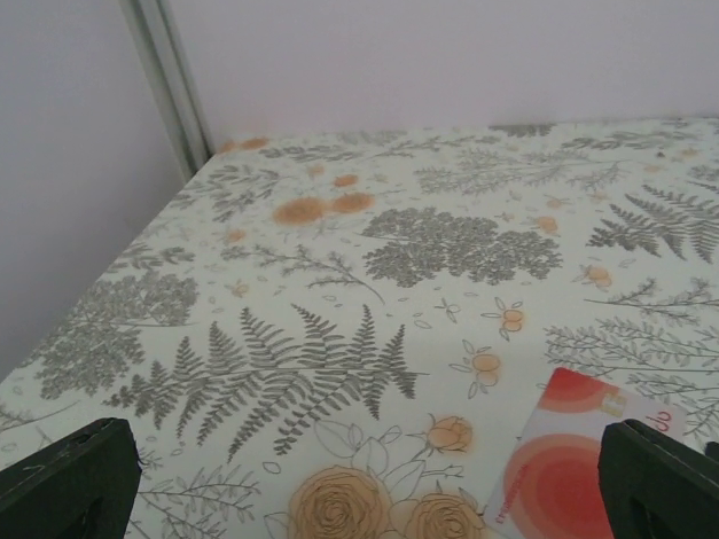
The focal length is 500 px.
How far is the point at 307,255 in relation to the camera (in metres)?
0.332

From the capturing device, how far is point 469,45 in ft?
1.398

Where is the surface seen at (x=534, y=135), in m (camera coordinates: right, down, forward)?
(0.154, -0.117, 0.435)

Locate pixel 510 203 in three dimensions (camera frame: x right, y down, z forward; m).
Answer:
(0.107, -0.047, 0.351)

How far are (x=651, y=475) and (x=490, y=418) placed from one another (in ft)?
0.464

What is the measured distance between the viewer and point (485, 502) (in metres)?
0.186

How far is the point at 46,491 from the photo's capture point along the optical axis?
0.231 feet

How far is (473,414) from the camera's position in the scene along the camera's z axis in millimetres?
217

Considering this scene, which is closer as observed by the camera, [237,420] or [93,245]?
[237,420]

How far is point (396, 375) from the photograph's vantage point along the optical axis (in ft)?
0.790

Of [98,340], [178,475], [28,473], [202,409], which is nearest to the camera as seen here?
[28,473]

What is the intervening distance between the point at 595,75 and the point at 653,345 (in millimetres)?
284

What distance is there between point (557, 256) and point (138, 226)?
1.146 ft

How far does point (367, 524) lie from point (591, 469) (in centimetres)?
8.9

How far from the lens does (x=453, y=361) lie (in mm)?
243

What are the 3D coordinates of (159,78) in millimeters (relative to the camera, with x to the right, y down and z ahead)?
(-187, -179, 463)

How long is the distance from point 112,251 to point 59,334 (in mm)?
126

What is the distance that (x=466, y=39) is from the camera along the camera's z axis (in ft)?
1.391

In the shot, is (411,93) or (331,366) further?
(411,93)

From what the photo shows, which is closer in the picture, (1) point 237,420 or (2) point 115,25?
(1) point 237,420

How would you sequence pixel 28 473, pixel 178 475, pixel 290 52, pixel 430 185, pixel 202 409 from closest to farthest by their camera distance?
pixel 28 473, pixel 178 475, pixel 202 409, pixel 430 185, pixel 290 52

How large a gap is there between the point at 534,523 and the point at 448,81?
0.376 metres

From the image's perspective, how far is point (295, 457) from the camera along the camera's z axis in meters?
0.212
